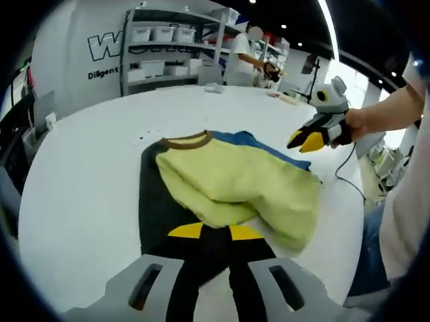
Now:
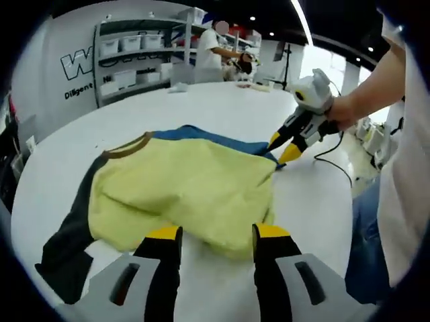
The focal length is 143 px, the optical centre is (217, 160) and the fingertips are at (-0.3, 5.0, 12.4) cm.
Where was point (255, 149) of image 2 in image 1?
[302, 165]
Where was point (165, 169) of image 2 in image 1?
[236, 171]
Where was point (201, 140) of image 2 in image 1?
[259, 149]
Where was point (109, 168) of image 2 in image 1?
[174, 157]
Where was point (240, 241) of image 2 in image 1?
[304, 237]
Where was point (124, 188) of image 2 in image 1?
[199, 179]
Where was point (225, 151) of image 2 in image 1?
[282, 163]
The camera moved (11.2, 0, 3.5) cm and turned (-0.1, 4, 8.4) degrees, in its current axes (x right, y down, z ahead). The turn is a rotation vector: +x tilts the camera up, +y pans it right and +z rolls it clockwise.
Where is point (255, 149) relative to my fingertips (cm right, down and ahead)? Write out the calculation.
Match in image 1: (302, 165)
Lens distortion: too large to triangulate
Estimated depth: about 31.4 cm
Right of the camera: about 8.5 cm
Down from the camera: about -2.6 cm
From the fingertips = (right, down, depth) - fingertips = (8.5, -2.6, 31.4) - (-0.3, 5.0, 12.4) = (8.8, -7.6, 19.0) cm
Is that point where the fingertips would close? no
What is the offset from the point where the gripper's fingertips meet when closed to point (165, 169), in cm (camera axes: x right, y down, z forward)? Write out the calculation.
Match in image 1: (236, 171)
Lens distortion: small
With the camera's turn undone = (236, 171) rotated by (0.1, -4, -8.4) degrees = (227, 169)
Shift in x = 227 - 165 = 62 px
Pixels from centre = 227 - 217 = 10 px
Depth = (focal length * move right - pixels from centre * move ahead) / shift = (143 * 11.2 - 10 * 3.5) / 62 = (1601.6 - 35) / 62 = 1566.6 / 62 = 25.3 cm
Right of the camera: about -9.7 cm
Down from the camera: about 1.6 cm
From the fingertips = (right, down, depth) - fingertips = (-9.7, 1.6, 25.3) - (-0.3, 5.0, 12.4) = (-9.4, -3.4, 12.9) cm
Is that point where the fingertips would close? no
